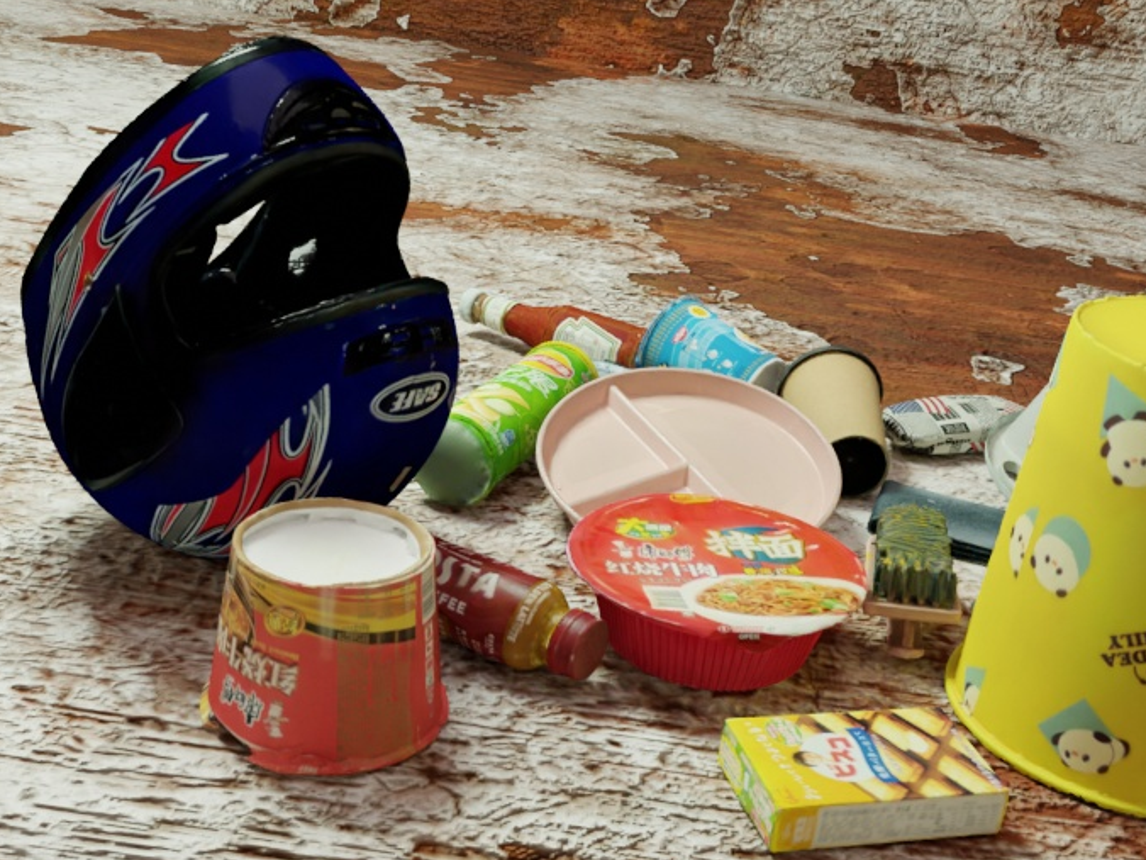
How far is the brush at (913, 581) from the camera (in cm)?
106.1
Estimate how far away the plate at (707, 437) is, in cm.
116.8
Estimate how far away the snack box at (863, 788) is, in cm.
86.5
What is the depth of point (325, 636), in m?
0.806
